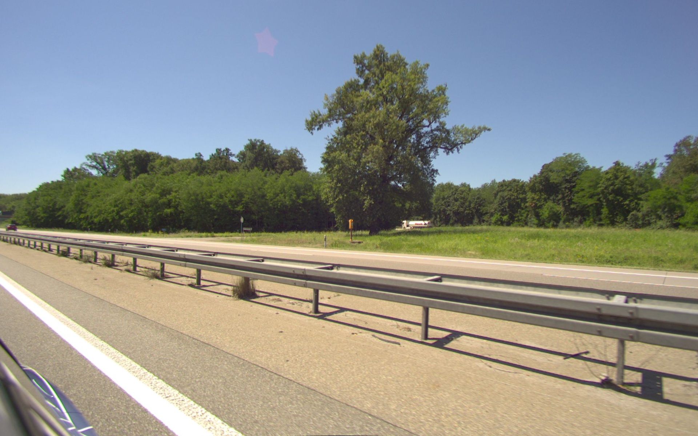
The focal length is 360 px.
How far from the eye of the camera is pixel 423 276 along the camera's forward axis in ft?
37.4

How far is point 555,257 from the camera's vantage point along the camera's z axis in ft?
75.2

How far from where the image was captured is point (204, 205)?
7897 centimetres

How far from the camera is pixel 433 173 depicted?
47.1m

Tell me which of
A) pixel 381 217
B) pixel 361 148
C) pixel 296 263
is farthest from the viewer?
pixel 381 217

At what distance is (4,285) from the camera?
929 cm

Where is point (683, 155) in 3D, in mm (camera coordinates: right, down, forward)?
(68787, -12017, 73447)

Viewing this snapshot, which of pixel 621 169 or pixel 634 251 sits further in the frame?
pixel 621 169

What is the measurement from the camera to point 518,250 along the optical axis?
2570 centimetres

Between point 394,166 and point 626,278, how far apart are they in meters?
32.6

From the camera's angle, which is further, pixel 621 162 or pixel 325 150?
pixel 621 162

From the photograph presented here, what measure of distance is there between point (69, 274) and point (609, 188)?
93.0m

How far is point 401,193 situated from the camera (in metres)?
46.4

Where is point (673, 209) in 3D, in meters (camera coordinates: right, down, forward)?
(60.68, -1.40, 66.74)

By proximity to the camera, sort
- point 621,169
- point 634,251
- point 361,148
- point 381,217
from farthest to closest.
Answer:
point 621,169 > point 381,217 > point 361,148 > point 634,251

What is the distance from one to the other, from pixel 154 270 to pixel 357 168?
3629 cm

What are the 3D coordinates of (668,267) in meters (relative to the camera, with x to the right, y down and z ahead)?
(15.08, 2.27, 16.84)

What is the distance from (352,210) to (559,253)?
23.2 metres

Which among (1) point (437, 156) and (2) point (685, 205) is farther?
(2) point (685, 205)

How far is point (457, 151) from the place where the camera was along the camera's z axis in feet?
143

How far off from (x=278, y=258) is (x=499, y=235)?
22.4 metres

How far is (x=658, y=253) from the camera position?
67.2ft

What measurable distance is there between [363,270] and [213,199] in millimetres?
71790
